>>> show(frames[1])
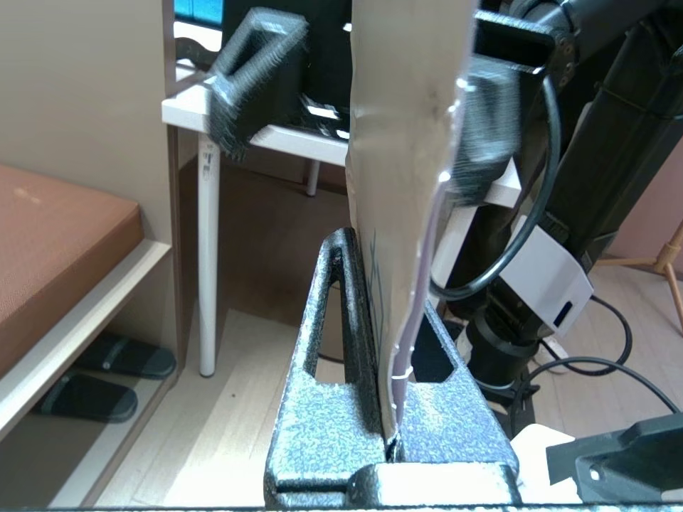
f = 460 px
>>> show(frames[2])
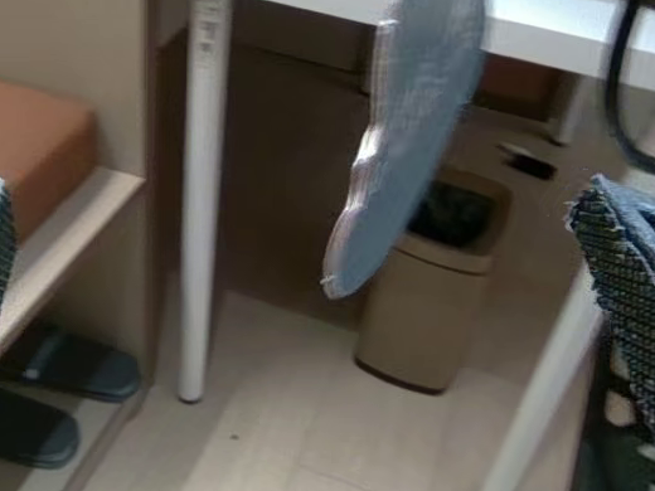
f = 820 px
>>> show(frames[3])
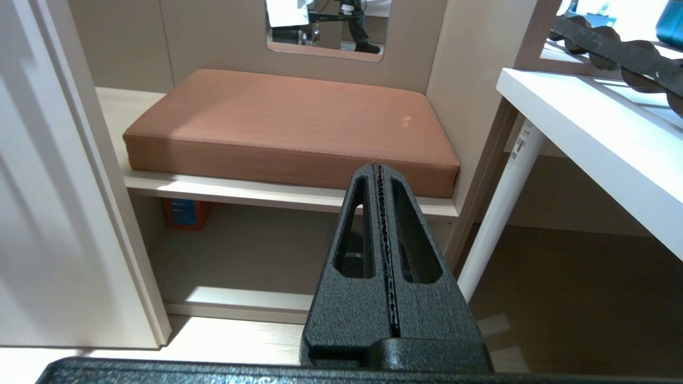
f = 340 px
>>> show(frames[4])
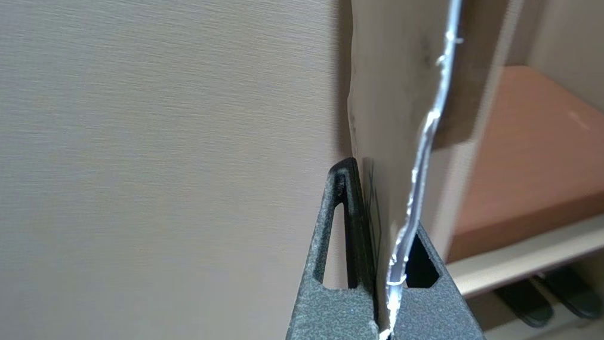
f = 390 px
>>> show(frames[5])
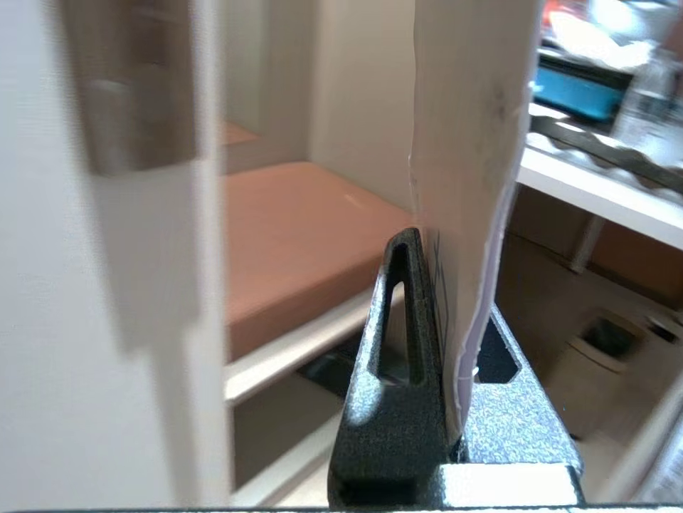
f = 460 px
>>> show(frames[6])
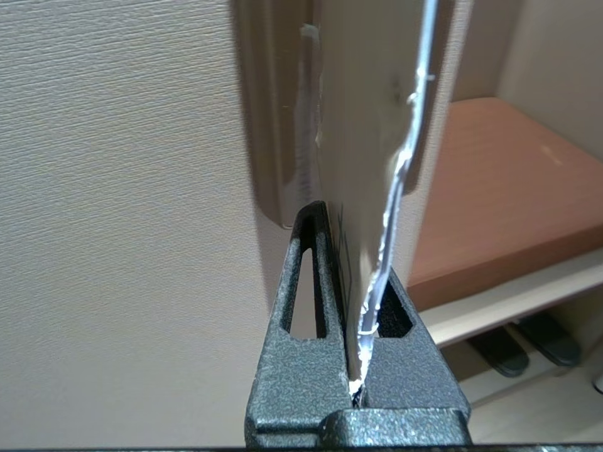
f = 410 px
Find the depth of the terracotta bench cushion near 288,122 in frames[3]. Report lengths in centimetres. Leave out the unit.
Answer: 76.1
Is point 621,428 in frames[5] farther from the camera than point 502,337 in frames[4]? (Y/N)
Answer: Y
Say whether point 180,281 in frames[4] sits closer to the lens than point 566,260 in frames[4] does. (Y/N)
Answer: Y
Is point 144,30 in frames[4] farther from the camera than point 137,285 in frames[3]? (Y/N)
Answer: N
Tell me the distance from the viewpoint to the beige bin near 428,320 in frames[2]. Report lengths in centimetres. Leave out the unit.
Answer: 124.0
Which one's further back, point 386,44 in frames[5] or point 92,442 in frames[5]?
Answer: point 386,44 in frames[5]
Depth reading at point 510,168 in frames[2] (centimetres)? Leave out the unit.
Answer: 185.2
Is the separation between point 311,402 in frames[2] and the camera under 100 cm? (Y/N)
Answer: N
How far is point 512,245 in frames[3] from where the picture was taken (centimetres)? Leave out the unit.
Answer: 123.1
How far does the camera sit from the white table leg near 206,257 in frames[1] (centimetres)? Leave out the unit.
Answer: 94.4
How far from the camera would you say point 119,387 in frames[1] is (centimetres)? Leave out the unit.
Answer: 99.6
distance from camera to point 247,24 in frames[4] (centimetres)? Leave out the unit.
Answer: 16.2
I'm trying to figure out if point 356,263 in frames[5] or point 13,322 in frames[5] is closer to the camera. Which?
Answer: point 13,322 in frames[5]
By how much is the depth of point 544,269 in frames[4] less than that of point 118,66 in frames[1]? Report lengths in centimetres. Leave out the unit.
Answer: 10.7
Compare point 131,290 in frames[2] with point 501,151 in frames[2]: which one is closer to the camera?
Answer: point 131,290 in frames[2]
